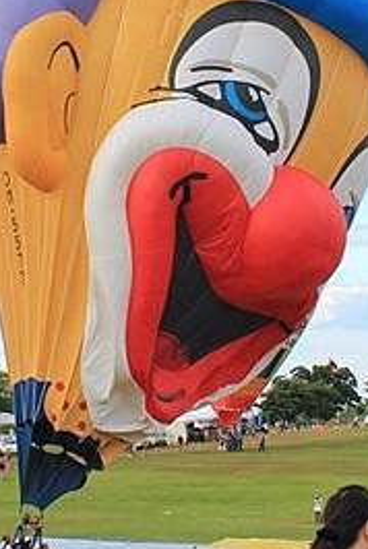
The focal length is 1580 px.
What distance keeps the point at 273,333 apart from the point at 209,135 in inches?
128

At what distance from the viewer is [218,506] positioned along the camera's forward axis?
32936mm

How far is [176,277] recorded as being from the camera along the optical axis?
61.1ft

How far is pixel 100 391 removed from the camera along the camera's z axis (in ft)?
61.1

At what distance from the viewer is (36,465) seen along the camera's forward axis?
747 inches

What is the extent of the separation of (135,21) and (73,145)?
65.4 inches

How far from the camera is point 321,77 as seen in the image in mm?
19292

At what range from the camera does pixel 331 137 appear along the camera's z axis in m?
19.7

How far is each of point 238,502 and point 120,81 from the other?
17170mm

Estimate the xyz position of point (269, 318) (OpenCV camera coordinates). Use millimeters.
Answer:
(1081, 557, 19975)

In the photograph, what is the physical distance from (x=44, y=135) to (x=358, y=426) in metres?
57.5

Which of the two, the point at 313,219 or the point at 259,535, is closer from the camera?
the point at 313,219

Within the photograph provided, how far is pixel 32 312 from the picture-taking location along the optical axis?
19.1 m

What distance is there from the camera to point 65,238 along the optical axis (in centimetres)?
1872

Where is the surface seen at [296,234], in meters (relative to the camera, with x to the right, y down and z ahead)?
(1.32, -0.47, 18.54)

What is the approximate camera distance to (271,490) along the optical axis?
3708 cm

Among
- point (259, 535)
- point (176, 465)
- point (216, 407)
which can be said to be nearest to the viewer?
point (216, 407)

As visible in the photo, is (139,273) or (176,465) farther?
(176,465)

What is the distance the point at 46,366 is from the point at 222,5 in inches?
189

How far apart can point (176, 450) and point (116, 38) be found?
38331mm

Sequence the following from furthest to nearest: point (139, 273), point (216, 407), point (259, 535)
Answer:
point (259, 535) > point (216, 407) > point (139, 273)

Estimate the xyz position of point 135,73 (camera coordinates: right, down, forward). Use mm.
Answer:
(-574, -2383, 18538)

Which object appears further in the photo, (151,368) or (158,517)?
(158,517)
